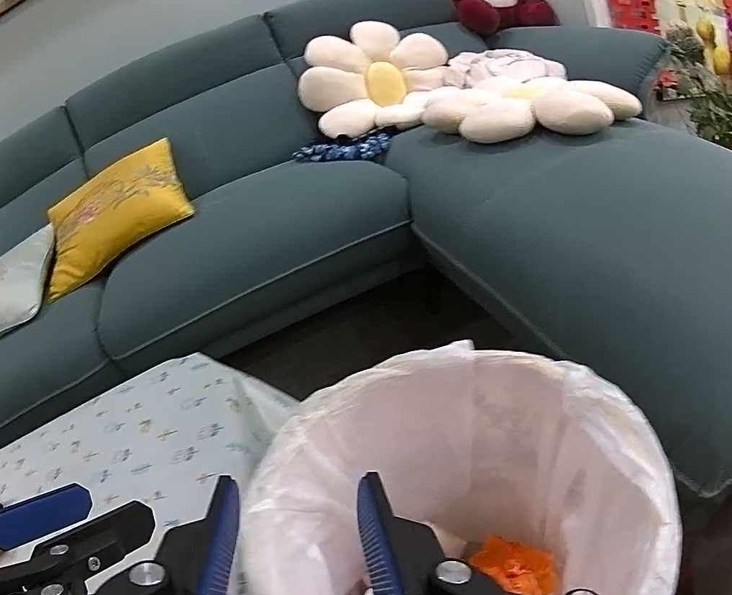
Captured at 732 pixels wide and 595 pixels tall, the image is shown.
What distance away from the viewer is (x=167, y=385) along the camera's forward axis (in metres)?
0.427

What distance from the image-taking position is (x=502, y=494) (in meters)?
0.370

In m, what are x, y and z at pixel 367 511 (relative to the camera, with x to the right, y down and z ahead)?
(0.001, 0.053, 0.103)

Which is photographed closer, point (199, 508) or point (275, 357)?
point (199, 508)

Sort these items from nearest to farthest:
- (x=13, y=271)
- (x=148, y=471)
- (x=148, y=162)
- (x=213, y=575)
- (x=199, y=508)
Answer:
(x=213, y=575) < (x=199, y=508) < (x=148, y=471) < (x=13, y=271) < (x=148, y=162)

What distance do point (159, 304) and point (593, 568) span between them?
0.815 meters

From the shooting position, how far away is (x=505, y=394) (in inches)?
12.87

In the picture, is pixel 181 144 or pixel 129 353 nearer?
pixel 129 353

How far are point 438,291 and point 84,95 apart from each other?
1.278 meters

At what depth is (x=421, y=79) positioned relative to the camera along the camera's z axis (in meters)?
1.306

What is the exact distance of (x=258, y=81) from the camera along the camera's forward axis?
4.258ft

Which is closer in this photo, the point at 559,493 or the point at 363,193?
the point at 559,493

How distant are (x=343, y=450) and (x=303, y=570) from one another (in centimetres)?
9.9

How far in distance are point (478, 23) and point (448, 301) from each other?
108.8 centimetres

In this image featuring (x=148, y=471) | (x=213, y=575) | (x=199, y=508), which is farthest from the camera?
(x=148, y=471)

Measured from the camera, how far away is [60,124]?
1143 millimetres

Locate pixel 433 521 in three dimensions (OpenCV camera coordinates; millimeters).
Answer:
(71, 211, 389)

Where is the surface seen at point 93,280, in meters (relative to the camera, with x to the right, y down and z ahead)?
(-0.655, -0.064, 0.944)

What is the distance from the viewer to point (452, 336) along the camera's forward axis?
3.490 feet

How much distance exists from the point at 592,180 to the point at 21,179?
61.68 inches

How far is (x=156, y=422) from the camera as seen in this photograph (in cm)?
38.1

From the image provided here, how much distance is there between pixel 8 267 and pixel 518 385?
47.78 inches

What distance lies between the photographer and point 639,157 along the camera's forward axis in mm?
657
